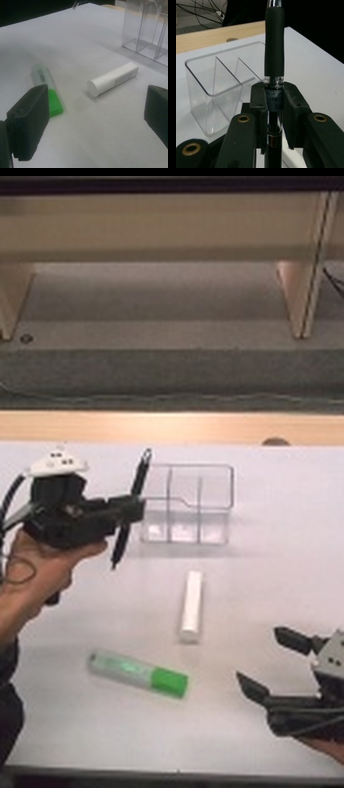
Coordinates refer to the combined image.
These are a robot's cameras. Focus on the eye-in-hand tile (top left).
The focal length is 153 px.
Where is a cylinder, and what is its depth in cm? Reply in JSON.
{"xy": [113, 78], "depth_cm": 22.8}
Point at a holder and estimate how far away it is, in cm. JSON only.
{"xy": [162, 33], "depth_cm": 25.3}
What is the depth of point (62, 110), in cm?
20.6
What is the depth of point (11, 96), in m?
0.239
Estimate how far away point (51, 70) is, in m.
0.287
